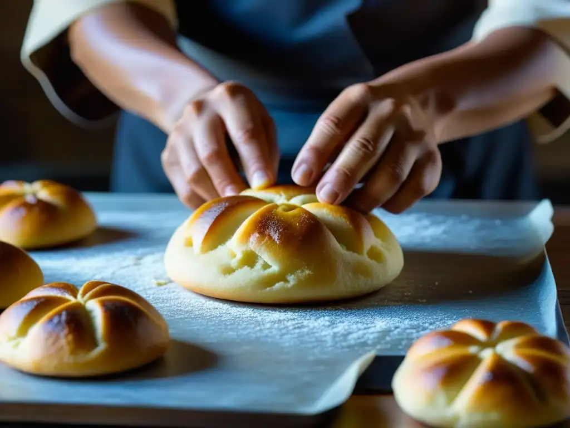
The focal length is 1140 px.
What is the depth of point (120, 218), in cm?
101.7
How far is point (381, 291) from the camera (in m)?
0.817
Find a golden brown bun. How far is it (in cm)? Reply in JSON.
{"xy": [281, 249], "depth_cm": 78.5}
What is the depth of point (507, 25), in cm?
102.7
